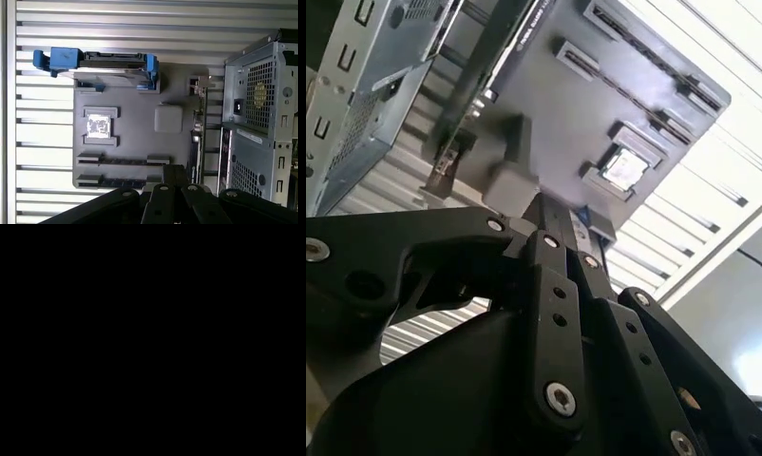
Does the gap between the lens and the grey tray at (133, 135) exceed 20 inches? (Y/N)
N.

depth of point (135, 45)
It's roughly 14.7 inches from the lens.

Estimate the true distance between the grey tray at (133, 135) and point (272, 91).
8.4 inches

